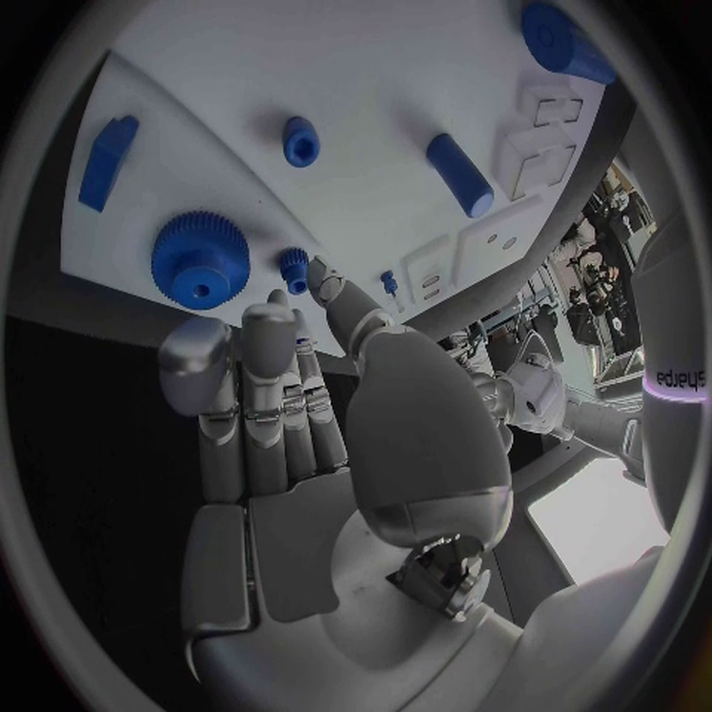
(1) Q: distance between the blue gear at pixel [193, 260] and pixel [447, 236]?
Solution: about 20.2 cm
(2) The blue gear at pixel [193, 260] — depth?
Solution: about 8.0 cm
(3) How far apart are pixel [491, 242] and pixel [279, 233] in real space, point to point?
Solution: about 22.5 cm
(4) I want to know how far pixel [491, 242] is from the camera.
Solution: about 18.3 cm
(5) Measure how far pixel [438, 144] and pixel [500, 287] are from each other.
Solution: about 44.2 cm
(6) What's the spatial distance between pixel [242, 260] and pixel [199, 292]?
Solution: about 3.1 cm
(7) Which lies at a shorter distance from the camera: pixel [500, 287] or pixel [447, 236]?
Solution: pixel [447, 236]
(8) distance from camera to pixel [279, 233]?
Solution: about 11.2 cm
